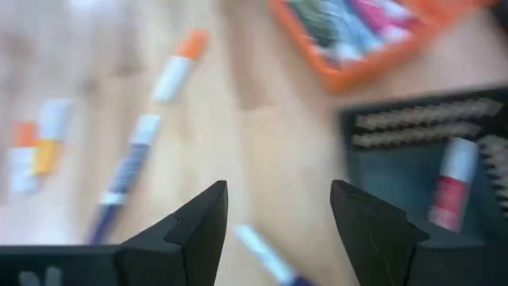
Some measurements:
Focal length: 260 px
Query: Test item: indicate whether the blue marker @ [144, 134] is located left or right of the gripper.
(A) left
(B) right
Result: (A) left
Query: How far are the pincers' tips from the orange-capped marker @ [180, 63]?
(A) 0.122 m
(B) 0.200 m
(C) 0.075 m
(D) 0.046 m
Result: (B) 0.200 m
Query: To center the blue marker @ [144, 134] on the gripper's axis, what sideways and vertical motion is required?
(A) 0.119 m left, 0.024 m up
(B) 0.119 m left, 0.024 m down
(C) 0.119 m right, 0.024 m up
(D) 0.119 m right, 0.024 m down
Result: (B) 0.119 m left, 0.024 m down
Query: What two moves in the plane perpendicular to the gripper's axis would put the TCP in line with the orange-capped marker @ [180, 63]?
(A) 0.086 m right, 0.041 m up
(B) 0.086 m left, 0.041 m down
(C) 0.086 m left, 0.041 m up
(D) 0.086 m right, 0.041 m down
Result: (C) 0.086 m left, 0.041 m up
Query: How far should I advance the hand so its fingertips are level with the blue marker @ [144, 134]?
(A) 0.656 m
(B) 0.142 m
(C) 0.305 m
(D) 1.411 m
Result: (B) 0.142 m
